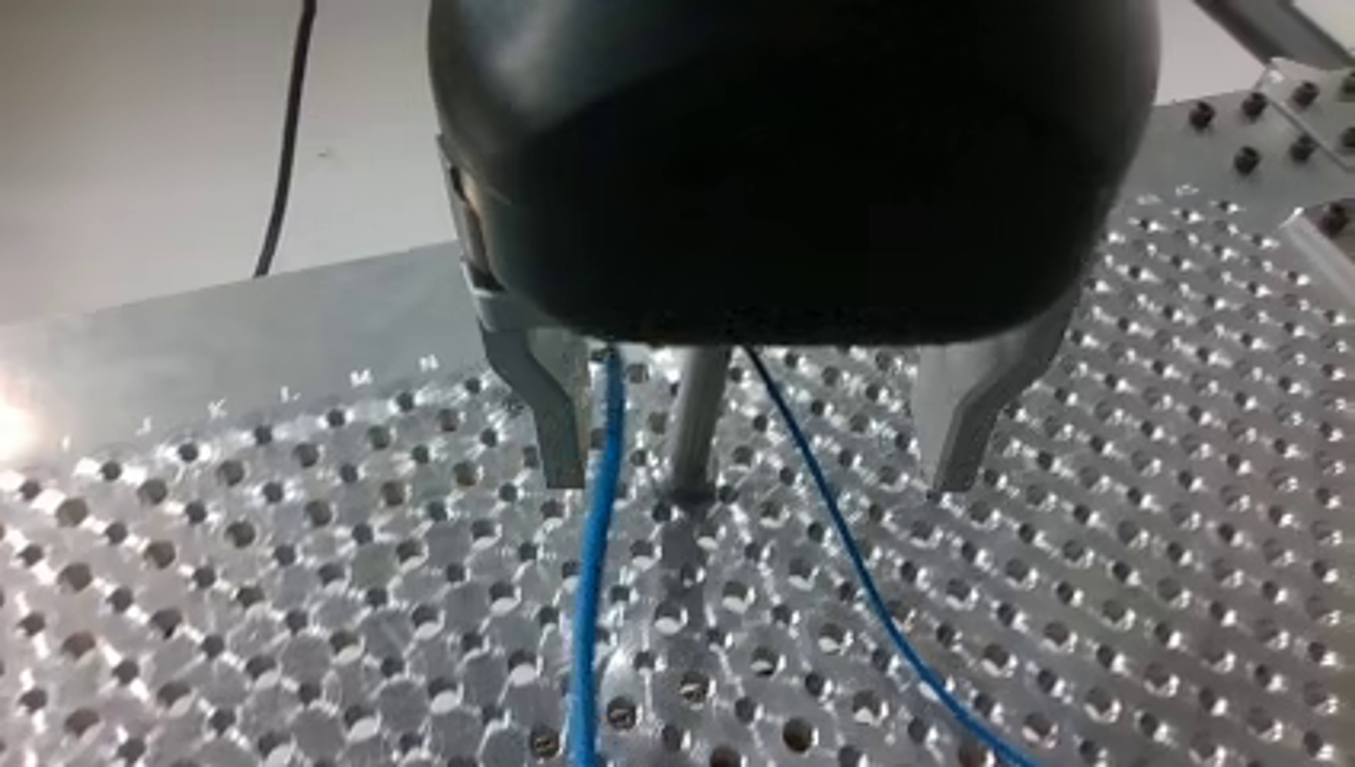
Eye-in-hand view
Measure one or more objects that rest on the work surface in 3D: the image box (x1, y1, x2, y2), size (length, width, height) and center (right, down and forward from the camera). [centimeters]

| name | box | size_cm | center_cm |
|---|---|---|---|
| metal rod | [671, 345, 732, 502] | [1.4, 0.9, 5.8] | [0.5, 1.3, 26.1] |

